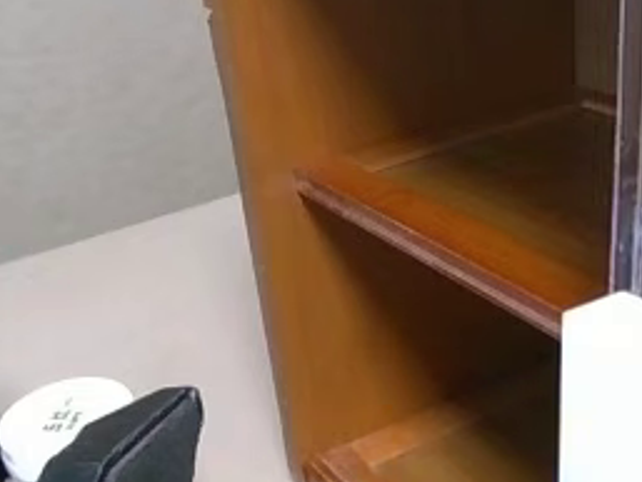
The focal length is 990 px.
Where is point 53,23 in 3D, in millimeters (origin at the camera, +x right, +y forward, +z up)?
(-244, 917, 198)

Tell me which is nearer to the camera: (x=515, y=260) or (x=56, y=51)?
(x=515, y=260)

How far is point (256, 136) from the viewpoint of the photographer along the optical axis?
0.360 meters

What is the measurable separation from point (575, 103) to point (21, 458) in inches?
10.84

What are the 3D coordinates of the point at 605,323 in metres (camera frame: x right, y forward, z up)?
(0.064, 0.218, -0.019)

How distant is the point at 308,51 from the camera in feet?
1.182

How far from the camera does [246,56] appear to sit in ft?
1.142

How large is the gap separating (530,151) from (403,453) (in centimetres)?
13.8

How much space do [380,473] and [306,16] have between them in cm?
18.6

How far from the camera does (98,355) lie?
561 mm

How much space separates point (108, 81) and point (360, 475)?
0.647 metres

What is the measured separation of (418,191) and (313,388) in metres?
0.107

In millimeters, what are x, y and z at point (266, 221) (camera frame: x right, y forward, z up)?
(-21, 373, 7)

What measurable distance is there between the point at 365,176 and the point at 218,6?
0.262 feet

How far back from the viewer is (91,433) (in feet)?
0.320

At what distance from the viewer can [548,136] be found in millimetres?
400

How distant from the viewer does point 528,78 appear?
0.412 m

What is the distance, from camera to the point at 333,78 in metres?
0.368

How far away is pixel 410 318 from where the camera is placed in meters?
0.419
